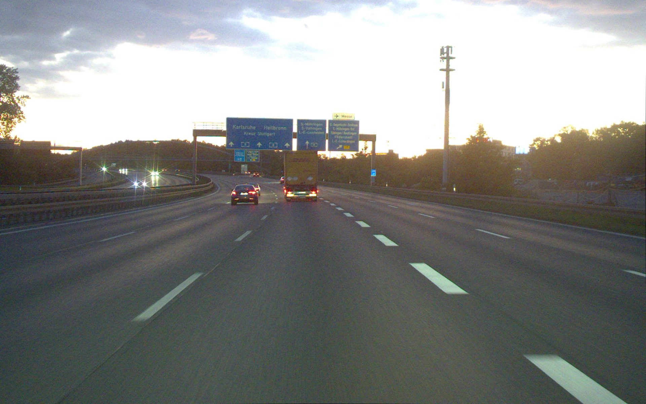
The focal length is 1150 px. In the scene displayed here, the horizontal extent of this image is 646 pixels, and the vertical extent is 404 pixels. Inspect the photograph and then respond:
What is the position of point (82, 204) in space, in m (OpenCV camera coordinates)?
(-11.45, 0.33, 55.34)

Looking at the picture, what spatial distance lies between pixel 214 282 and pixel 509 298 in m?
4.69

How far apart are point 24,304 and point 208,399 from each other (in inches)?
263

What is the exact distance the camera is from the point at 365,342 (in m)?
10.9

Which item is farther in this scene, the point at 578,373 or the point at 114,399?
the point at 578,373

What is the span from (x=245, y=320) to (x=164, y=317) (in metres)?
0.94

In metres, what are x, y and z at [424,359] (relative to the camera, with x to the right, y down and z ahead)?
(0.88, 1.37, 9.83)

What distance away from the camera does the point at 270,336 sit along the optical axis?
37.0 feet

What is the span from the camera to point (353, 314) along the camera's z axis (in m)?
12.9

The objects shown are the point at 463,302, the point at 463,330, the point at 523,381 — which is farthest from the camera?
the point at 463,302

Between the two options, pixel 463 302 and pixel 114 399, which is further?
pixel 463 302

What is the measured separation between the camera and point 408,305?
13.9 meters

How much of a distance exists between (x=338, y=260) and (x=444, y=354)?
11.6 meters

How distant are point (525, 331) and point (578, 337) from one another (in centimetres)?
63

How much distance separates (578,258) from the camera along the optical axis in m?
22.3

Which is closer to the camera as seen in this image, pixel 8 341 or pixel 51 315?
pixel 8 341

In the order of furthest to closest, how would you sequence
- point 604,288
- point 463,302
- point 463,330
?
point 604,288 → point 463,302 → point 463,330

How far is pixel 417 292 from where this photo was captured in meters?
15.5

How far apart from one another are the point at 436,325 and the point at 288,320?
1.59 m

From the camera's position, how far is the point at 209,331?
11637 mm

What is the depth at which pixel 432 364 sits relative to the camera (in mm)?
9476

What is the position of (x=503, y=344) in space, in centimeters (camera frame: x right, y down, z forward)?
(169, 135, 1066)

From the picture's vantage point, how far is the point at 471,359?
9.84 m
